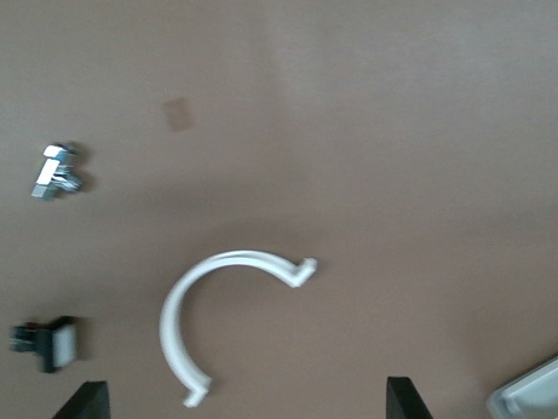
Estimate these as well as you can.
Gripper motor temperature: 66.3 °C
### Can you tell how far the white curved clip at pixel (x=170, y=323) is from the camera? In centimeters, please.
47.3

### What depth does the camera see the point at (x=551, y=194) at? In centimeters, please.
44.8

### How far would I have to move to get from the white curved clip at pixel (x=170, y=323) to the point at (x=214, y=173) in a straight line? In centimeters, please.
15.9

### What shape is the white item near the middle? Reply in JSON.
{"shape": "curved arc"}

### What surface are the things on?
They are on a plain, brownish flat surface.

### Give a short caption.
A robot gripper's view of a few small parts spread out below it.

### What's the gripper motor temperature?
The gripper motor temperature is 66.3 °C.

